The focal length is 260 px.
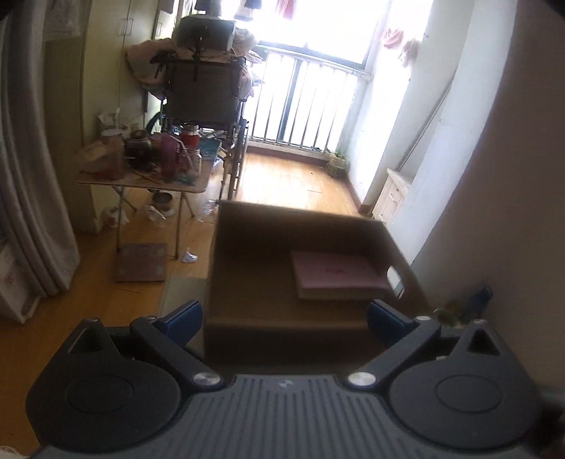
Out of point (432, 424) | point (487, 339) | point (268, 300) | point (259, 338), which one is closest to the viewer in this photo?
point (432, 424)

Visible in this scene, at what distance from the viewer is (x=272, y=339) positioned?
31.6cm

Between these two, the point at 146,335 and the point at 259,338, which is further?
the point at 259,338

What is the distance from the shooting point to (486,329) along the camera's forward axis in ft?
0.239

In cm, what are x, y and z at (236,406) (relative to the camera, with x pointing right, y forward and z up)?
(-1.2, 5.1, -3.9)

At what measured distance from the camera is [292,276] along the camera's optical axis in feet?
1.647

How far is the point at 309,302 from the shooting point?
0.458 meters

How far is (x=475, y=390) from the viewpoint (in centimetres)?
4.5

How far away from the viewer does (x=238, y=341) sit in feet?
1.027

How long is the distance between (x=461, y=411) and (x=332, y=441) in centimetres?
3.1

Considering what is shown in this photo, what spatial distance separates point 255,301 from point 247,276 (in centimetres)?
5.8

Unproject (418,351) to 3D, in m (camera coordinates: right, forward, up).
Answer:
(0.044, 0.072, -0.037)

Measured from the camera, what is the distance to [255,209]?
1.639ft

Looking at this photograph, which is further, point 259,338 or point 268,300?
point 268,300

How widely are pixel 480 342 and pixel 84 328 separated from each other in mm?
151

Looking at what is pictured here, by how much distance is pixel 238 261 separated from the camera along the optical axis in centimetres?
50.3

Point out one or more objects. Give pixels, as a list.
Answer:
- pink book [337,273]

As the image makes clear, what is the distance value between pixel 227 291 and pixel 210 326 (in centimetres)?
14.8
